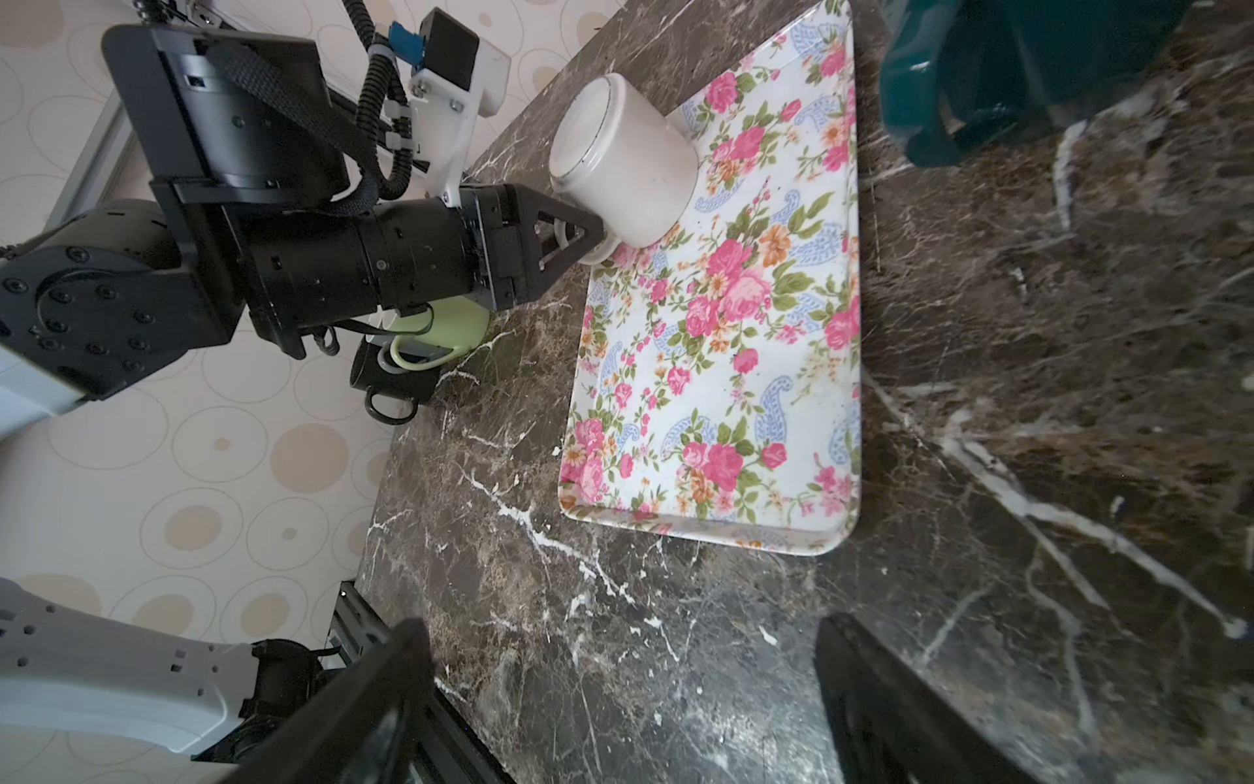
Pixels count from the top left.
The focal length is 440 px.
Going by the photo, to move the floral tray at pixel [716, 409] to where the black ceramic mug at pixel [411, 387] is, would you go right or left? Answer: left
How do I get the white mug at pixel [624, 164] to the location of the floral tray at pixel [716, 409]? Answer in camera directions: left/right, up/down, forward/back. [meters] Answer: right by 0.054, down by 0.149 and back by 0.031
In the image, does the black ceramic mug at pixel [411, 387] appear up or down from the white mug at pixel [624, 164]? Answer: down
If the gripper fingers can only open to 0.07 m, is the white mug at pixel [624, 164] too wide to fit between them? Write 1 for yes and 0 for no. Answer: 1
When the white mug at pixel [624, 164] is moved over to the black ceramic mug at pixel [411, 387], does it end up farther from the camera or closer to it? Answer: farther
